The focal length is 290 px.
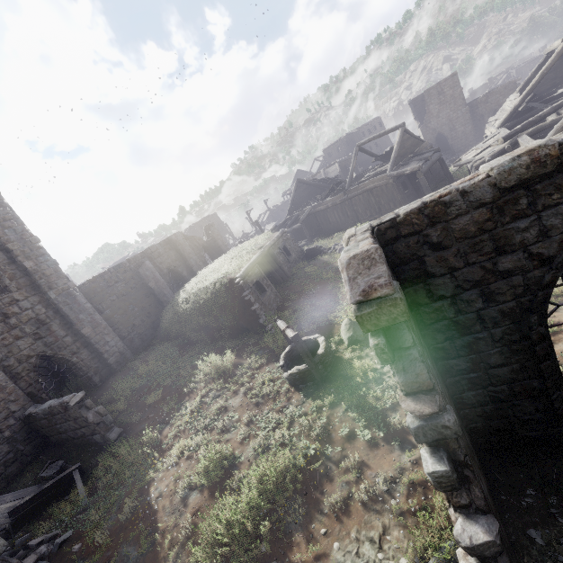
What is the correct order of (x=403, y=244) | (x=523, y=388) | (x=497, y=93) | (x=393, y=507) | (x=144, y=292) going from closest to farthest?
(x=403, y=244)
(x=523, y=388)
(x=393, y=507)
(x=144, y=292)
(x=497, y=93)

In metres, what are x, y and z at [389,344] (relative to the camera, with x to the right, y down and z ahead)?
(1.33, 0.78, 3.53)

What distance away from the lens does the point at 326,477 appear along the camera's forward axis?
22.3 ft

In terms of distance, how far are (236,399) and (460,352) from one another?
7748 millimetres

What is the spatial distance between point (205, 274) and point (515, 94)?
25991 mm

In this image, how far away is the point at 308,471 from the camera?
7.00m

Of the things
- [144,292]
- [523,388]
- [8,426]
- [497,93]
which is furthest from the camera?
[497,93]

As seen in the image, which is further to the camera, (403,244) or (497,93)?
(497,93)

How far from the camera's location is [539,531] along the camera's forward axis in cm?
450

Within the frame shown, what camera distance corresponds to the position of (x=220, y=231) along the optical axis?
69.5 meters

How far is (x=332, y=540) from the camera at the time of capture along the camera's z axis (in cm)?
562

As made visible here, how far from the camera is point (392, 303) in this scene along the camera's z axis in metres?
3.31

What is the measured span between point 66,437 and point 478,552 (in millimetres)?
13368

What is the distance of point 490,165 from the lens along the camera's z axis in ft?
13.1

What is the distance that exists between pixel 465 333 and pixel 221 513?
6.71 metres

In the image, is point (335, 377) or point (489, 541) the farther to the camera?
point (335, 377)

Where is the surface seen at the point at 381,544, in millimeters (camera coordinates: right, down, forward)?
(1830, 4801, 5221)

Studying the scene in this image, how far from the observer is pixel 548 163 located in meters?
3.68

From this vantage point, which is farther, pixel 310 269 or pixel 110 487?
pixel 310 269

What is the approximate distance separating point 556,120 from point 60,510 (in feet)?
89.7

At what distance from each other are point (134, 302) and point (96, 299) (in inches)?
88.8

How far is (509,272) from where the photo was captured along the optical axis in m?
4.36

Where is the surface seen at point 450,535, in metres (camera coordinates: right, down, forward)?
(2.91, 4.39, 4.93)
